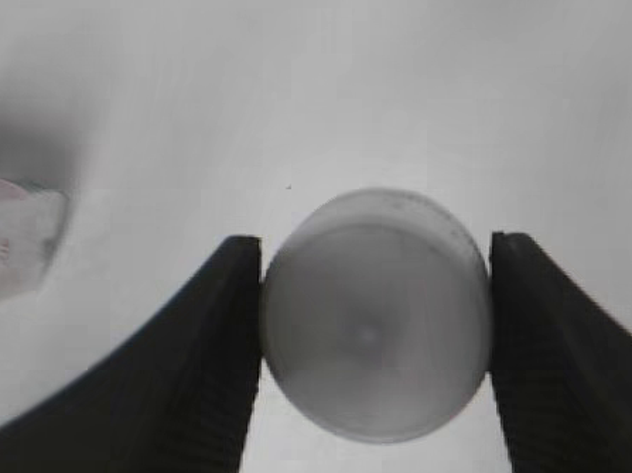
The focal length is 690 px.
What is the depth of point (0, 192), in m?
0.310
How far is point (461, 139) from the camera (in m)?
0.324
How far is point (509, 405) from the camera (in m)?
0.107
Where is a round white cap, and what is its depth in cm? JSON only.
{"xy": [375, 312], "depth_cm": 10.4}
